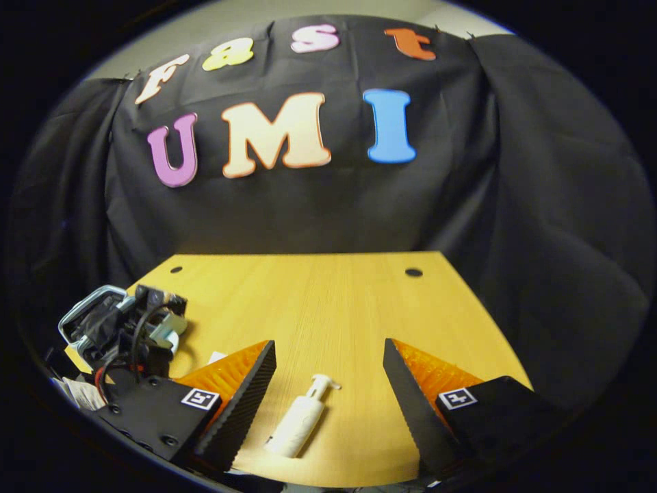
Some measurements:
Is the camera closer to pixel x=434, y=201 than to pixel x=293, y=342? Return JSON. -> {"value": false}
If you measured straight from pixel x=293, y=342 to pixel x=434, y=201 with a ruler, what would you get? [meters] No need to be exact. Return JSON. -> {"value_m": 0.65}
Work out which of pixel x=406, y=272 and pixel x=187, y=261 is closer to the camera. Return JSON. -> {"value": "pixel x=406, y=272"}
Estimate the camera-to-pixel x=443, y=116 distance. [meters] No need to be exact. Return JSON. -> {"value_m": 0.55}
